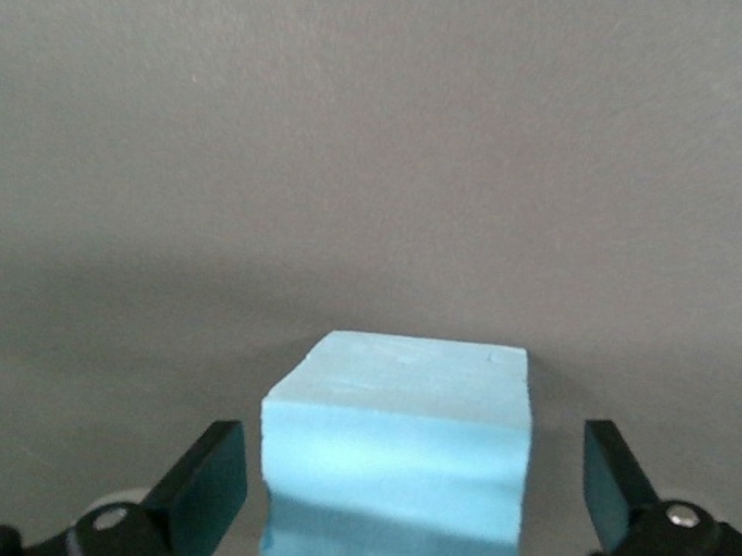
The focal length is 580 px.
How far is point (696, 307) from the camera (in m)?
0.177
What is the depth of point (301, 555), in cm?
13.2
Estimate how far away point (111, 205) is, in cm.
18.4
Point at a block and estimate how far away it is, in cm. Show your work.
Position in the image: (395, 450)
Opposite edges: (262, 461), (525, 468)
Size in the image = √((525 − 262)² + (468 − 461)²) = 263 px
Physical size ≈ 5.9 cm
Depth = focal length × physical size ÷ size in the image = 580 × 5.9 ÷ 263 = 13.0 cm
